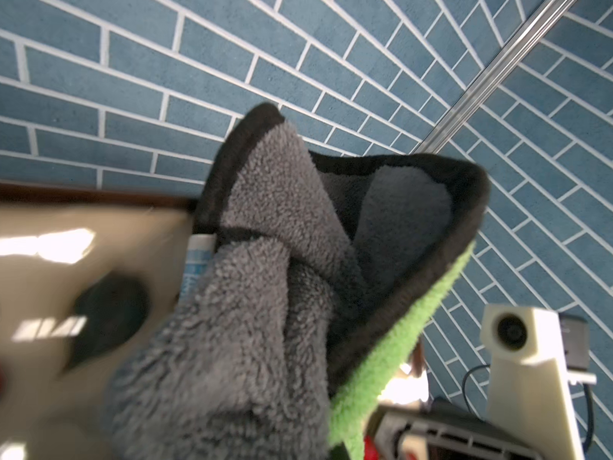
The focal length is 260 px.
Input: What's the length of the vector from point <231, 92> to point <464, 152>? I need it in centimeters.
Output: About 54.3 centimeters
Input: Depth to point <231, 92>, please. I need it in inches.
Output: About 13.9 inches
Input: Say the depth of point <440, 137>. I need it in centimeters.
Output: About 63.2 centimeters
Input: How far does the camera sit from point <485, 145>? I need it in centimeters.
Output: About 58.9 centimeters
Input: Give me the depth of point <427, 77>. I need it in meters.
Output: About 0.494 meters
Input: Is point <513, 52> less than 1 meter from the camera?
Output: Yes
